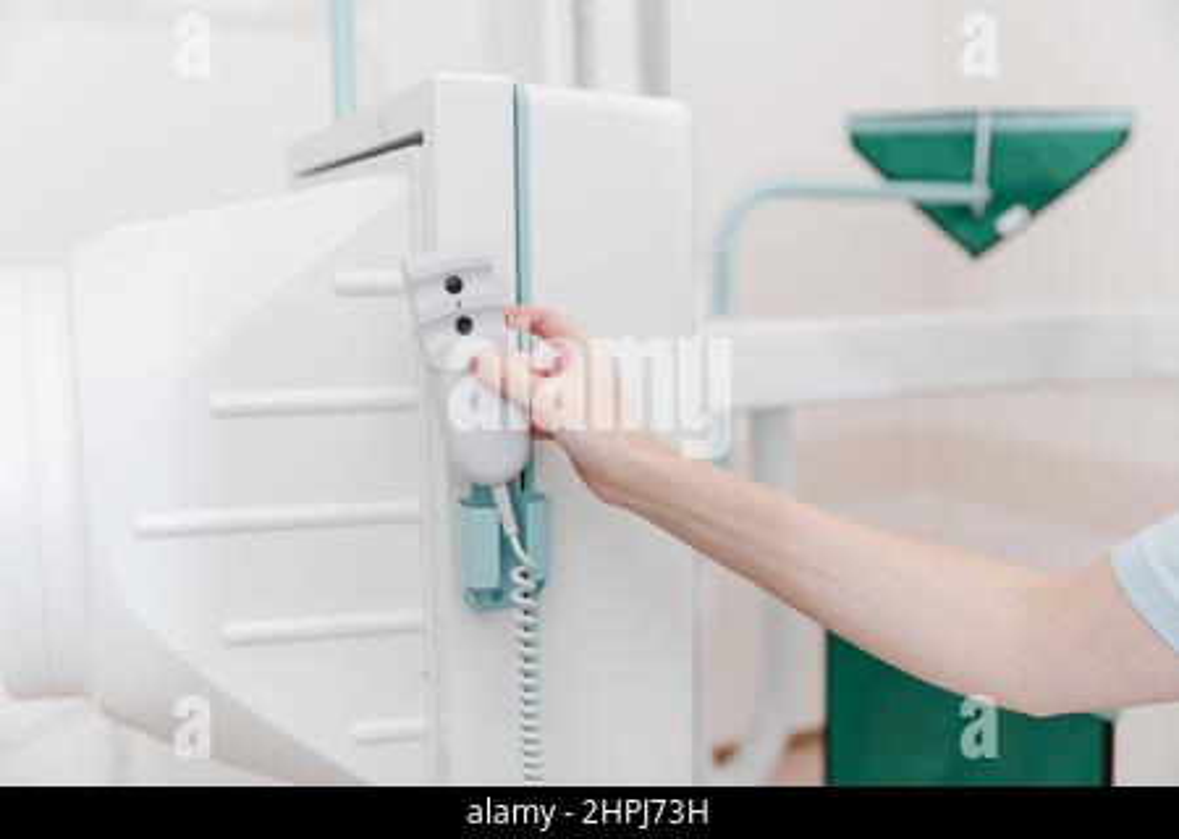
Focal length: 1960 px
Input: is the hand gripping remote control @ x=449, y=355 thinner than 3 cm across
Output: No.
Input: Could a parallel gripper set to 3 cm close around the coiled cable?
Output: Yes.
Input: Length of the hand gripping remote control @ x=449, y=355? No need to be exact. Tell me briefly.
Output: Looks like 15 cm.
Input: Estimate the camera's range to the hand gripping remote control @ x=449, y=355. No need to be exact. Tell me briefly.
Output: Roughly 127 cm from the viewpoint.
